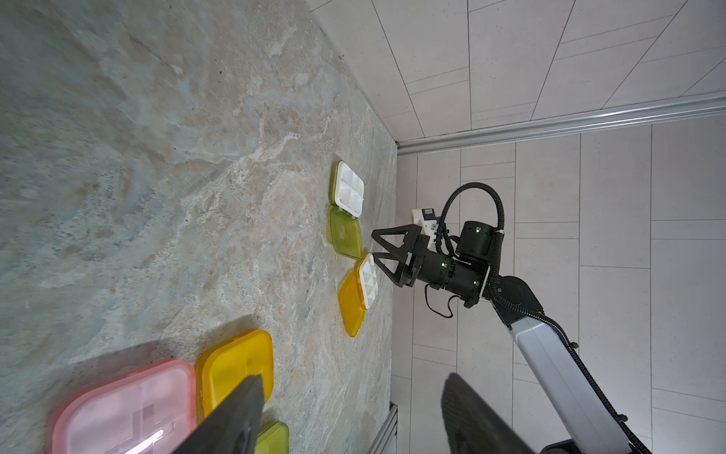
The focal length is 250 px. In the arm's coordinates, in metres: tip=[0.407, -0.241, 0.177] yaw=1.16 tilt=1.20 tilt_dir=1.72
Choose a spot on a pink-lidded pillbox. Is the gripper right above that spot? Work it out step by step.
Pink-lidded pillbox: at (126, 412)
Going straight down, the gripper lands at: (128, 329)
Offset right in the picture ≈ -0.001 m
Offset up in the picture ≈ -0.047 m
Picture right, in the arm's axes = (cos(yaw), sin(yaw)) = (cos(1.16), sin(1.16)) = (0.399, 0.917)
Picture up, in the arm's axes = (-sin(yaw), cos(yaw)) = (-0.917, 0.399)
Move = offset right × picture right + offset up × picture up = -0.001 × (0.399, 0.917) + (-0.047) × (-0.917, 0.399) = (0.043, -0.020) m
New position = tip + move = (0.407, -0.241) + (0.043, -0.020) = (0.450, -0.261) m
Length of the move = √(0.043² + (-0.020)²) = 0.047 m
Lined up (within 0.02 m)? 0.047 ≥ 0.02, so no
